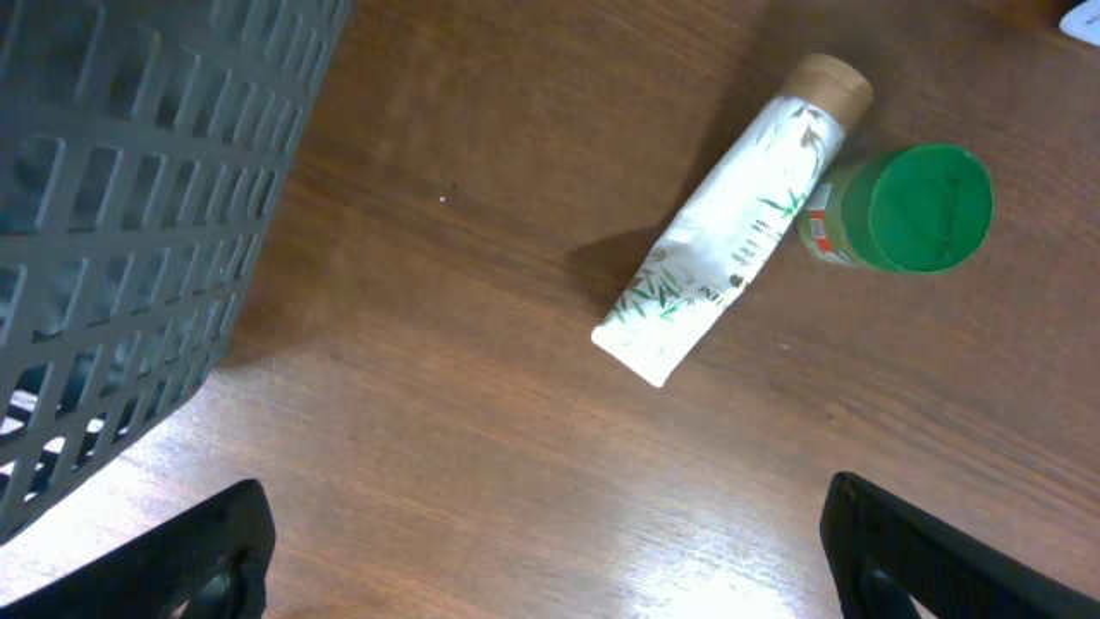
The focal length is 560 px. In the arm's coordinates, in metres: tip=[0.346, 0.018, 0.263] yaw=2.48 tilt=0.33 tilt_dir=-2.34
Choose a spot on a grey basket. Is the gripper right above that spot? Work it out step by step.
Grey basket: pixel (158, 91)
Going straight down, the gripper lands at: (534, 309)
Offset right in the picture ≈ -0.122 m
Offset up in the picture ≈ 0.091 m
Picture right, in the arm's axes = (cos(yaw), sin(yaw)) = (cos(2.48), sin(2.48)) = (-0.789, 0.614)
Picture up, in the arm's axes = (-sin(yaw), cos(yaw)) = (-0.614, -0.789)
Move = offset right * picture right + offset up * picture up = -0.122 * (-0.789, 0.614) + 0.091 * (-0.614, -0.789) = (0.040, -0.147) m
Target = tip + move = (0.346, 0.018) + (0.040, -0.147) = (0.386, -0.129) m
Length of the move = sqrt(0.040^2 + (-0.147)^2) = 0.152 m
Lined up (within 0.02 m)? 0.152 >= 0.02, so no
